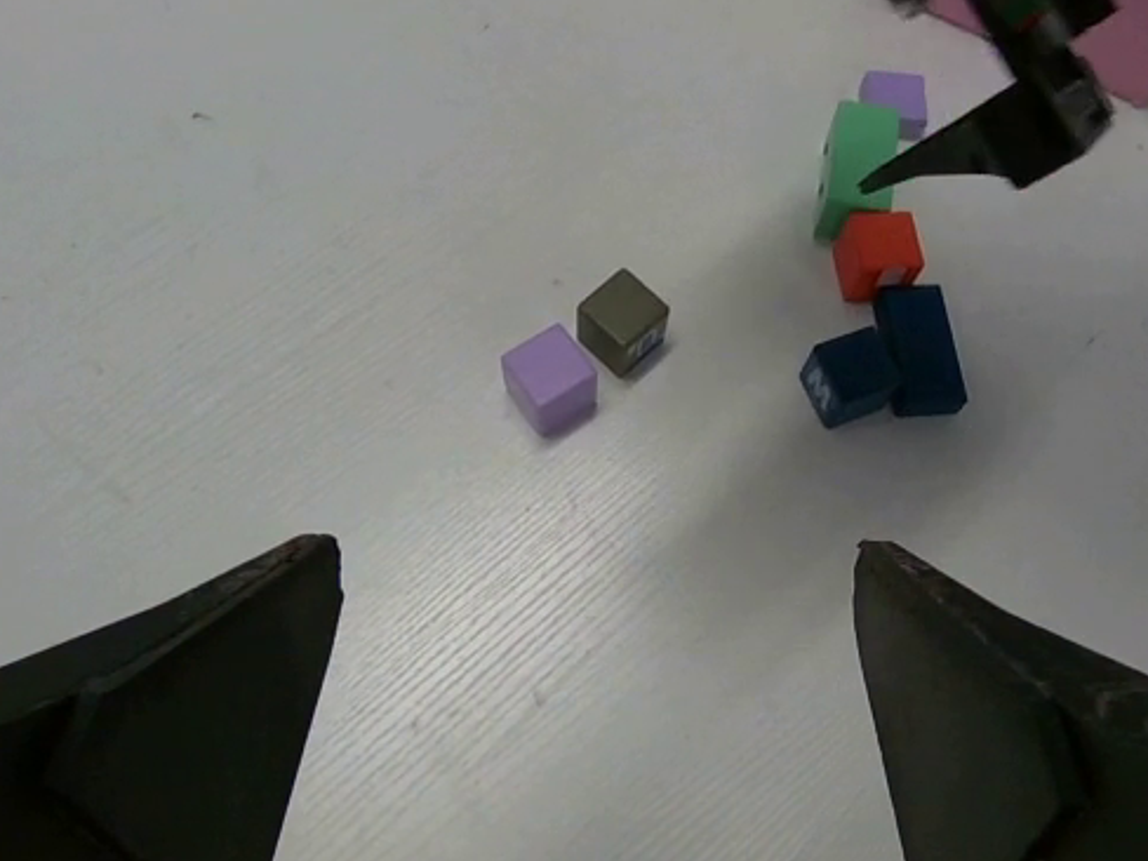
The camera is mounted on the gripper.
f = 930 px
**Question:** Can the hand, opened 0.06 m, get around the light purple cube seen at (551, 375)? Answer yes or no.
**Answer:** Yes.

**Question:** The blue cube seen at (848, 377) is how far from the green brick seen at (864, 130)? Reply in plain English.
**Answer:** A straight line from the green brick seen at (864, 130) to the blue cube seen at (848, 377) would be 0.130 m long.

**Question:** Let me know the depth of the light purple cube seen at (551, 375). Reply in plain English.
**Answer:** The range from the camera to the light purple cube seen at (551, 375) is 0.380 m.

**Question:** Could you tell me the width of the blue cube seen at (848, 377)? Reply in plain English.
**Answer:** The estimated width of the blue cube seen at (848, 377) is 0.036 m.

